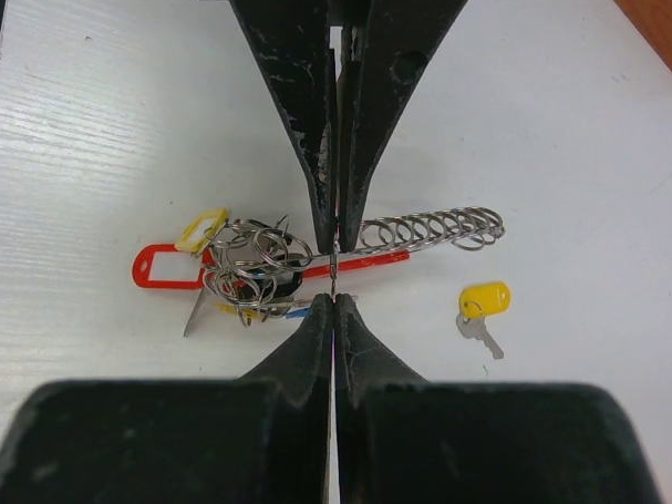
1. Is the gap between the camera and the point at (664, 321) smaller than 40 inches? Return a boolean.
True
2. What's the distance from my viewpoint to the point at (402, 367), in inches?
Around 3.4 inches
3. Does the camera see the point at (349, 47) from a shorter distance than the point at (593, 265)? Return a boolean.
True
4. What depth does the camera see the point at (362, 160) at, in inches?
Around 4.9 inches
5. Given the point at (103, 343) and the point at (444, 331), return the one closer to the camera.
The point at (103, 343)
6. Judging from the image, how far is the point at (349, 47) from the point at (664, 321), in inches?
Around 18.0 inches
